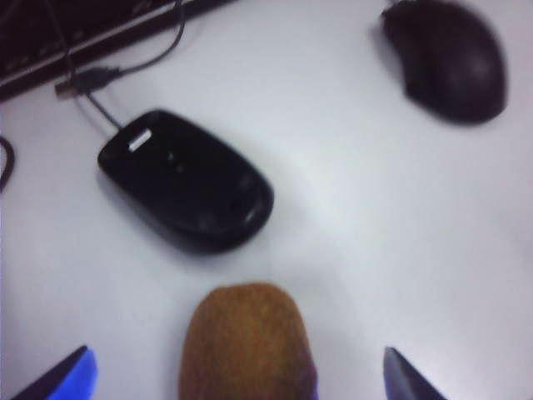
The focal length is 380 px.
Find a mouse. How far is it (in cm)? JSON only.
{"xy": [193, 187], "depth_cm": 17.8}
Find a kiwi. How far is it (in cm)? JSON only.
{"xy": [246, 352], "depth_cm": 12.8}
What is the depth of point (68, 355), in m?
0.176
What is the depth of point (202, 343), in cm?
13.3
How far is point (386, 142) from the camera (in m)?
0.243
